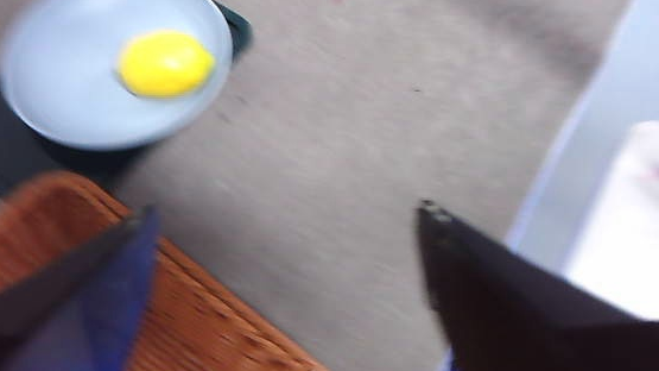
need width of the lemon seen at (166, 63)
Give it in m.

0.082 m

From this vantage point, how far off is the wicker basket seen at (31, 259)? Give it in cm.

39.4 cm

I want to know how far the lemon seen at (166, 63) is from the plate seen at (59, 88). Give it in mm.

120 mm

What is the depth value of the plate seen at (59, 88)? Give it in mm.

499 mm

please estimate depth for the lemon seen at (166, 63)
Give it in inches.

17.8 in

